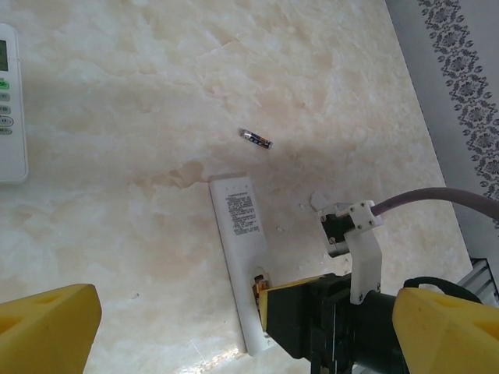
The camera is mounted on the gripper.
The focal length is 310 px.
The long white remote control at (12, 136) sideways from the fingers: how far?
17.8cm to the left.
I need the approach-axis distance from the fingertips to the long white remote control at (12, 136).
15.5cm.
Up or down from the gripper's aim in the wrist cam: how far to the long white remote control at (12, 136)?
0.7cm up.
